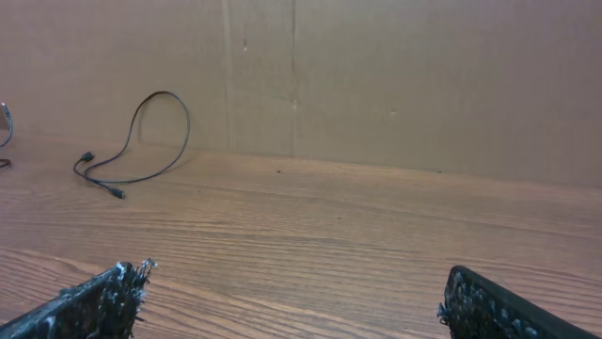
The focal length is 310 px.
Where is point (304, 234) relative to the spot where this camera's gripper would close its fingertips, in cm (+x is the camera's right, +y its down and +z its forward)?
(0.8, 5.5, 32.3)

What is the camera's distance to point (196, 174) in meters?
0.58

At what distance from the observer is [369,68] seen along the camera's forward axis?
0.55 meters

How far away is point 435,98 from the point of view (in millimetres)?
546

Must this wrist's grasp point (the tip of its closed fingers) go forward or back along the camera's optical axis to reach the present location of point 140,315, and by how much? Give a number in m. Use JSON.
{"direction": "forward", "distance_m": 0.205}

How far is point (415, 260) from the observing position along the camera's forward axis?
1.217ft

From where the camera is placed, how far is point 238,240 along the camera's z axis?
15.96 inches

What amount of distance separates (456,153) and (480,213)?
0.15m

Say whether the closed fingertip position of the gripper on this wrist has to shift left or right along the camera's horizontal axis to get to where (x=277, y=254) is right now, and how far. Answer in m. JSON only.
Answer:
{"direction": "left", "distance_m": 0.025}

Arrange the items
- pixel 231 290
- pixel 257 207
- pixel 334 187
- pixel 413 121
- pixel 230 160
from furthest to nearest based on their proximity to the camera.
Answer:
pixel 230 160 > pixel 413 121 > pixel 334 187 > pixel 257 207 > pixel 231 290

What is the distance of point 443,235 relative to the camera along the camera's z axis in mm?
413

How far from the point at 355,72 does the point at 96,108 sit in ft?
2.05

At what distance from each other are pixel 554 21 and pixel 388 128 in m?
0.29

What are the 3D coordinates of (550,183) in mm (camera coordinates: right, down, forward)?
(456, 28, 546)

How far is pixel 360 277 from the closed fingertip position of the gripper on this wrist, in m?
0.28

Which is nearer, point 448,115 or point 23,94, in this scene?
point 448,115

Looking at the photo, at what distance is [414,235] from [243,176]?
0.32 meters

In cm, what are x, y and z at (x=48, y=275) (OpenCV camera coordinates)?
(-28.8, 12.4, 34.8)

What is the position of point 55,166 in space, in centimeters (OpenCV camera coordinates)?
(-50.1, -0.3, 62.2)

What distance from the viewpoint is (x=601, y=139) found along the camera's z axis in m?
0.51

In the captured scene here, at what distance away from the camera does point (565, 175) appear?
1.787 feet

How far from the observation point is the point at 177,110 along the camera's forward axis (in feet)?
2.26

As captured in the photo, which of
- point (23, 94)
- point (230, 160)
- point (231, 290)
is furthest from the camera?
point (23, 94)

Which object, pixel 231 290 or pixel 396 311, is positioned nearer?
pixel 396 311

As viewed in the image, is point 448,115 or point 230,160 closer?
point 448,115

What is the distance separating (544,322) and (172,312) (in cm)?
32.1

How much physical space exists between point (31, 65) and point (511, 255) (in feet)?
3.43
